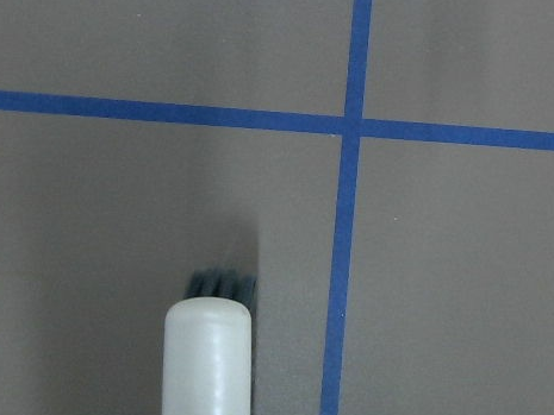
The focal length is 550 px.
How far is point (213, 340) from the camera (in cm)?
24.0
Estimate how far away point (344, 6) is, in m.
0.294
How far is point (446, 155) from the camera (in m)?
0.300
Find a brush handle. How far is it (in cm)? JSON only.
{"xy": [206, 334], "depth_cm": 23.9}
